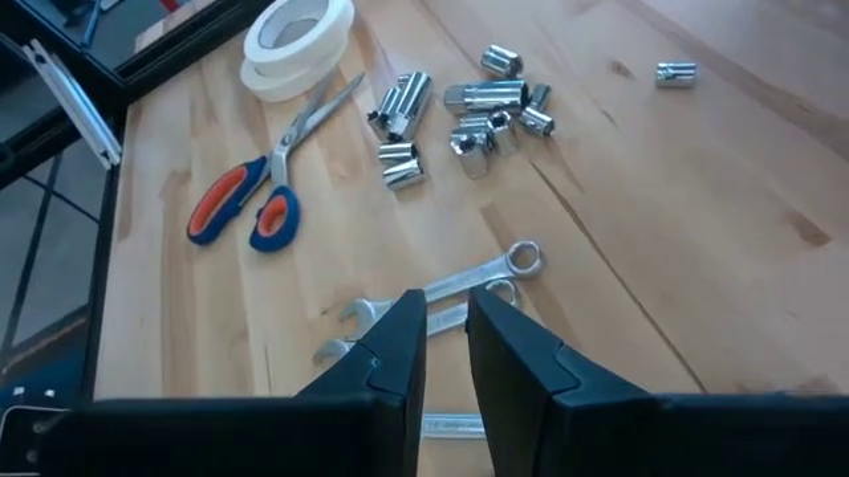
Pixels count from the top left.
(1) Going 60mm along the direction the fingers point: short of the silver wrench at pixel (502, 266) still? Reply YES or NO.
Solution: YES
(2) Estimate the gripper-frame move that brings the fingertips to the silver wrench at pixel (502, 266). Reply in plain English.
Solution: In the end effector's frame, the offset from the fingertips to the silver wrench at pixel (502, 266) is 3.4cm to the right, 4.7cm down and 12.9cm forward.
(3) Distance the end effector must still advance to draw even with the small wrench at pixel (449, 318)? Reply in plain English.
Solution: The small wrench at pixel (449, 318) lies ahead of the gripper tips, along the gripper axis, by 11.6cm.
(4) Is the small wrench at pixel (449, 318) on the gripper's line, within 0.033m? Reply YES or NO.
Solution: NO
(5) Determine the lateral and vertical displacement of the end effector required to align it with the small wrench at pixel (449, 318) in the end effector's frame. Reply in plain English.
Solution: The alignment correction needed for the small wrench at pixel (449, 318) in gripper coordinates is 0.4cm to the right and 7.4cm down.
